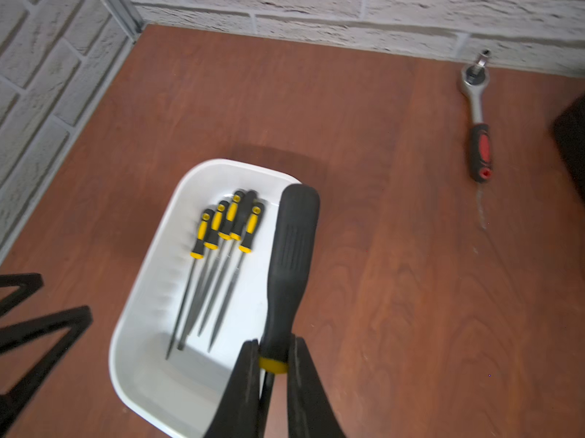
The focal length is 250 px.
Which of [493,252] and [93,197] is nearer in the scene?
[493,252]

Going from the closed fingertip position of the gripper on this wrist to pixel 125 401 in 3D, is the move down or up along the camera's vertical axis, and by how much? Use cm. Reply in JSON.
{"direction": "down", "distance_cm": 11.2}

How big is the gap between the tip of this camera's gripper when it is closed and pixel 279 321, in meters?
0.019

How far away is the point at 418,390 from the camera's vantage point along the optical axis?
0.831 feet

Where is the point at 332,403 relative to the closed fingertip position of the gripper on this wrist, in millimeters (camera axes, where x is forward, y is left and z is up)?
(162, -45, -127)

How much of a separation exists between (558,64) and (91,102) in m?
0.750

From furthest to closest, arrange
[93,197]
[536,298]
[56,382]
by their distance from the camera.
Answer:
[93,197], [56,382], [536,298]

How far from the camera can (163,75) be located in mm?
430

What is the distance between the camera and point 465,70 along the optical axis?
0.334 meters

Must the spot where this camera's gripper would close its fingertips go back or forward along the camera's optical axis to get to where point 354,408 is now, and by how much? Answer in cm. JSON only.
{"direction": "forward", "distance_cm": 15.9}

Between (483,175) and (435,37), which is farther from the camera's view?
(435,37)

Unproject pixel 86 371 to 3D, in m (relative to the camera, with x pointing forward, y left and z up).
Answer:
(0.299, 0.263, -0.181)

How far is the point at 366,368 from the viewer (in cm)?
26.3

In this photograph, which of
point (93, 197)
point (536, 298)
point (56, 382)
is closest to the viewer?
point (536, 298)

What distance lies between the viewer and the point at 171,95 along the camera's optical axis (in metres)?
0.413

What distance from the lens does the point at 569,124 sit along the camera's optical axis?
28.4 centimetres

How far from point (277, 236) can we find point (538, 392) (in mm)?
311

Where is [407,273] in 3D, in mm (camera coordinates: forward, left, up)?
(286, -129, -57)

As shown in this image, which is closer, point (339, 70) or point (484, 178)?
point (484, 178)

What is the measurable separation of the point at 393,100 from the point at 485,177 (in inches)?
5.85

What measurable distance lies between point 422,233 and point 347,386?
177 millimetres

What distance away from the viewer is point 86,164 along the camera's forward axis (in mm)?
393

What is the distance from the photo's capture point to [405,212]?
30.6 centimetres

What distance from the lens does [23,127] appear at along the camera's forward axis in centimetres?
40.4

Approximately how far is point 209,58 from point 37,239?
15.59 inches

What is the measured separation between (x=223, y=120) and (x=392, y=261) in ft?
1.014

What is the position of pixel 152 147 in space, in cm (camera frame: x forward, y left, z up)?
(38.5, 22.8, 10.8)
